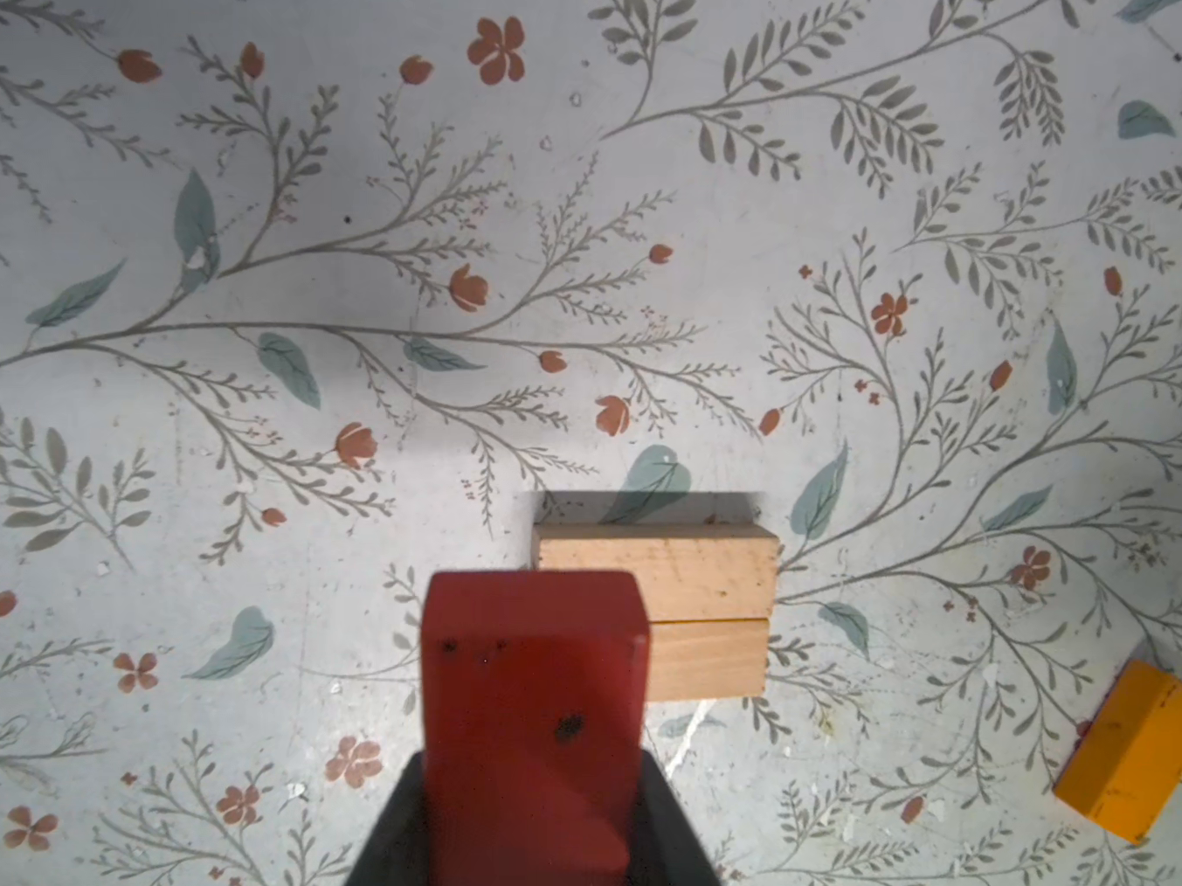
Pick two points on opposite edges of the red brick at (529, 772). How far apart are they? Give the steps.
Real size ≈ 2.9 cm
Edge pixels: (423, 772), (639, 772)
Apparent size = 639 - 423 = 216 px
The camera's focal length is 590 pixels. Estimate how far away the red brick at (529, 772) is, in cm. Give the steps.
Distance = focal length · real size / apparent size = 590 · 2.9 / 216 = 7.9 cm
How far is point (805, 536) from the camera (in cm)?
19.8
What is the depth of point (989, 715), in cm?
22.1
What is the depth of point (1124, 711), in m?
0.221
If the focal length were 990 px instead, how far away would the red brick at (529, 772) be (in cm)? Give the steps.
Distance = focal length · real size / apparent size = 990 · 2.9 / 216 = 13.3 cm
